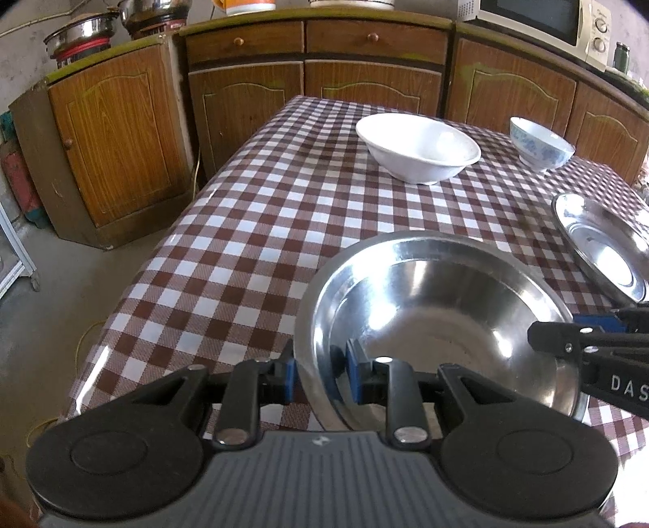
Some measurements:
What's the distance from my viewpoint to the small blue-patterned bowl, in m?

The camera is 0.346 metres from the small blue-patterned bowl.

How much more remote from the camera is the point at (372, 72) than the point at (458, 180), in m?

The gap is 0.300 metres.

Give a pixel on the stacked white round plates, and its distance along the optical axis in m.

This photo doesn't show any stacked white round plates.

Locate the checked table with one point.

(264, 227)

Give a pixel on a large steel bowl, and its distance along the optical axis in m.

(437, 324), 0.187 metres

